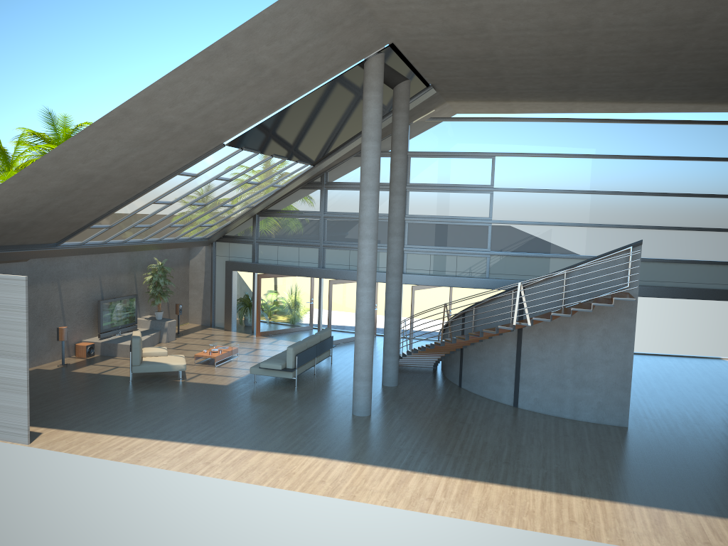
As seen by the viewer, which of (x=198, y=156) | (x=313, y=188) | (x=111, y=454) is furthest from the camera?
(x=313, y=188)

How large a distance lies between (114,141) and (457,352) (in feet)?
28.6

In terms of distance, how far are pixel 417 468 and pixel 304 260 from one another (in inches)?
412

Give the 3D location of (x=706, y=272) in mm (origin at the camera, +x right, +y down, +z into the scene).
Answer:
(9245, -10, 17027)

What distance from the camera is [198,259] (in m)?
21.3

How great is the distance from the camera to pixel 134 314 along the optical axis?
712 inches

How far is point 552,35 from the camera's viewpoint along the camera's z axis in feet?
35.6

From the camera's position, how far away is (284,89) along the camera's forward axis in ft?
37.5

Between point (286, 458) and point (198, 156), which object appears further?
point (198, 156)

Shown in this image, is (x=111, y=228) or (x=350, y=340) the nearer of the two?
(x=111, y=228)

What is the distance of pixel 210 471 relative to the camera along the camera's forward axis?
949 cm

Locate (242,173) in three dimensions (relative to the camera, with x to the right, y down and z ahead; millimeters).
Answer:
(-2916, -2372, 15078)

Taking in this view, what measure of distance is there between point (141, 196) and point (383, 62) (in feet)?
19.0

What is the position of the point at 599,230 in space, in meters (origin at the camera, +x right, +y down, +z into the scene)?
(6.45, -1.16, 17.27)

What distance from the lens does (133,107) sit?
9.49 meters

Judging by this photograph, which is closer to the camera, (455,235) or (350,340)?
(455,235)

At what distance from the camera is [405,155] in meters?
14.1

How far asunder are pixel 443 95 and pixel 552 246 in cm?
509

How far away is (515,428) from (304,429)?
156 inches

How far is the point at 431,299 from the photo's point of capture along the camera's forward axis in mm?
18687

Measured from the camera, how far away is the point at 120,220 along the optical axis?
14.3 m

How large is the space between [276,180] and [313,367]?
519 cm

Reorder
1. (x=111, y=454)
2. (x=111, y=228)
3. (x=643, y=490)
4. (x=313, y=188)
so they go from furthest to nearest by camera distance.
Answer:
1. (x=313, y=188)
2. (x=111, y=228)
3. (x=111, y=454)
4. (x=643, y=490)
